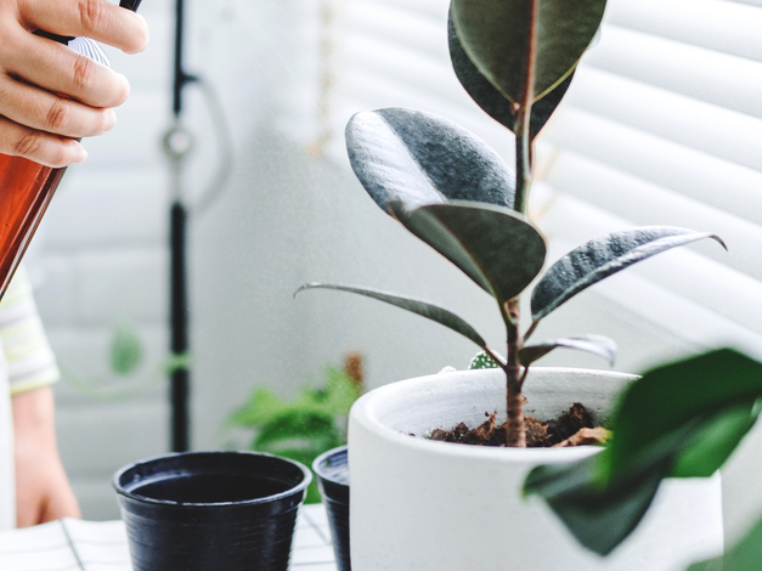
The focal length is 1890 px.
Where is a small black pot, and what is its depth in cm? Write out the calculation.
Position in the image: (214, 518)
Opposite edges: (118, 503), (292, 531)
Size in pixels = sqrt((292 - 118)**2 + (531 - 503)**2) = 176 px
True size ~ 9.3 cm
Depth = focal length * true size / size in pixels = 1890 * 9.3 / 176 = 99.9 cm
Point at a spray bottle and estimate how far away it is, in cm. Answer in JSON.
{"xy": [7, 192], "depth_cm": 98.3}
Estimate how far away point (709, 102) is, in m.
1.117
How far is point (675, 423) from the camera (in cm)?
57.0
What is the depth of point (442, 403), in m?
0.892
